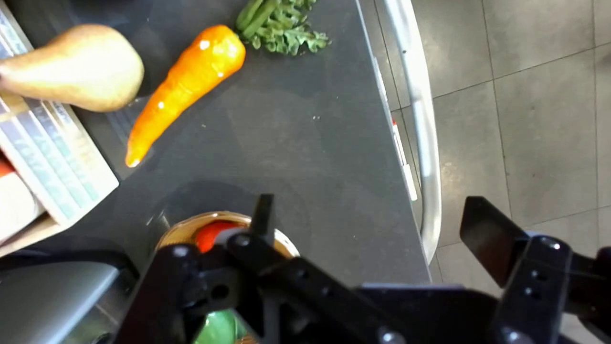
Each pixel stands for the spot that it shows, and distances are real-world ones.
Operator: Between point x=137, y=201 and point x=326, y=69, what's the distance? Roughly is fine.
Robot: ~240 millimeters.
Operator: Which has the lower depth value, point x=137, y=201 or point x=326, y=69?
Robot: Point x=326, y=69.
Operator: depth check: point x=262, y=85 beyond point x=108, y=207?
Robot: Nope.
